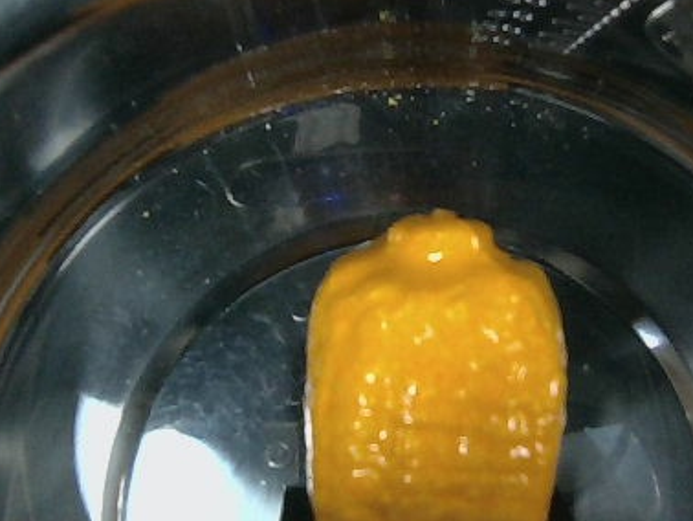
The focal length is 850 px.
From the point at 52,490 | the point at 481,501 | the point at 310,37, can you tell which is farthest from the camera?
the point at 52,490

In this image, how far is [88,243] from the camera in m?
0.166

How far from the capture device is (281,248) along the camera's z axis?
18.2 cm

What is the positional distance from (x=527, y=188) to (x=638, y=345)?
4.4 centimetres

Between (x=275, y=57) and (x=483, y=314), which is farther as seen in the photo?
(x=275, y=57)

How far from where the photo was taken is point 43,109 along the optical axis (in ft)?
0.438

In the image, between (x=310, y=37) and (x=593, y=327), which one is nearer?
(x=310, y=37)

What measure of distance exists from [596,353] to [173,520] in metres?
0.098

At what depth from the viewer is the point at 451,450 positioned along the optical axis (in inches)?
5.10

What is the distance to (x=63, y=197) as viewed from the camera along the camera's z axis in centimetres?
15.5

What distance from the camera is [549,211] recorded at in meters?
0.180

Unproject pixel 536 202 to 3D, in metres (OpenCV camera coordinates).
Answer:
(0.040, -0.012, 0.179)

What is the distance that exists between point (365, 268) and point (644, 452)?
87 mm

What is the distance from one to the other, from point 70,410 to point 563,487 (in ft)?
0.349

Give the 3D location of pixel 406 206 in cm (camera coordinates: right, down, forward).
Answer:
(1.3, -1.1, 18.0)

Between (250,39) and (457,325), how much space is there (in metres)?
0.061

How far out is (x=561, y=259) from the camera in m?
0.185

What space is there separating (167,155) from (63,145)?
2.5 centimetres

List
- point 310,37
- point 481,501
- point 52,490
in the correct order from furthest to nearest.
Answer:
point 52,490 > point 310,37 > point 481,501

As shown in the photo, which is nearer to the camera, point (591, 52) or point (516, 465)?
point (516, 465)

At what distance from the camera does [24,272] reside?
15.9 centimetres

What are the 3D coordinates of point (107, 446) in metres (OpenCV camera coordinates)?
(-0.050, 0.039, 0.180)

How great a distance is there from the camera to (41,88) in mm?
129
